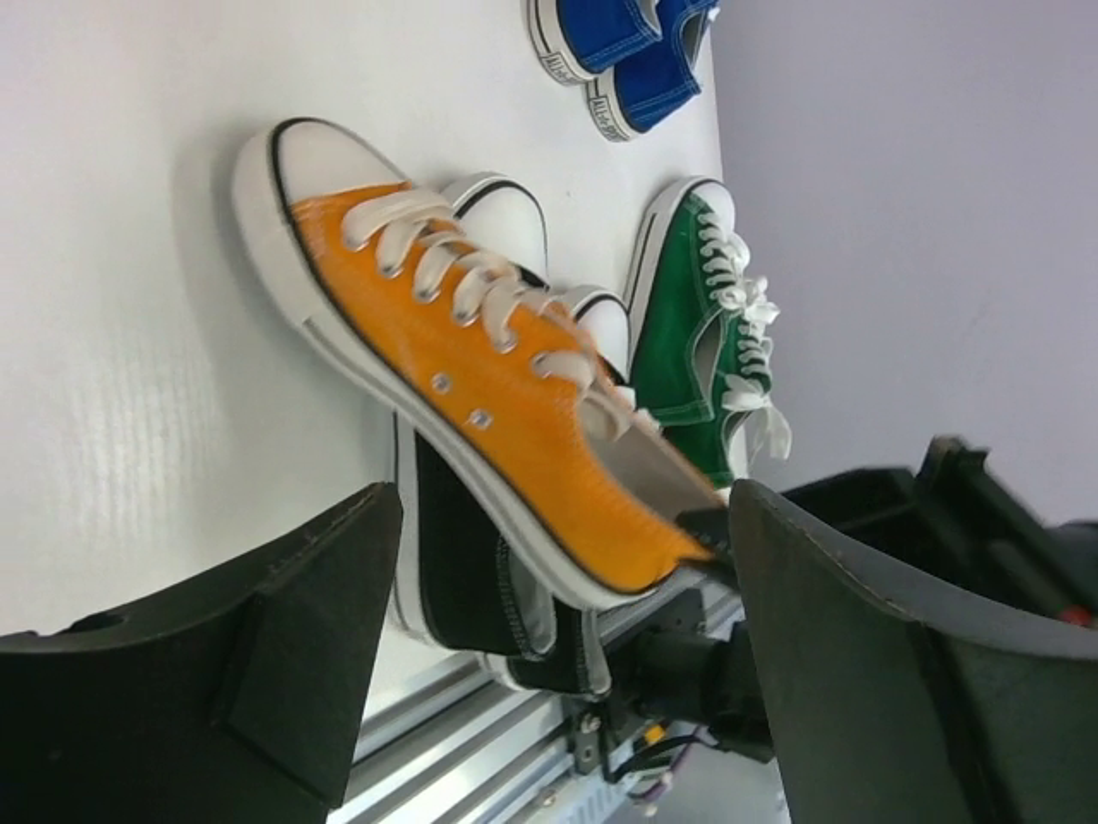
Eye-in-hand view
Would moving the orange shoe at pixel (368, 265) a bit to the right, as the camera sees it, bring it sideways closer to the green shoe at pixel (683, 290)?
Yes
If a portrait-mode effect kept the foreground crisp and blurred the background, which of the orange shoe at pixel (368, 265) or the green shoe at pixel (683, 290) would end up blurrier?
The green shoe
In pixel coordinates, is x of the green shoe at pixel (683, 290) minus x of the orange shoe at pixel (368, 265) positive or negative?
Positive
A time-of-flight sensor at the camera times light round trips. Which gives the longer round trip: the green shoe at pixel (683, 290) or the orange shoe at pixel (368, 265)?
The green shoe
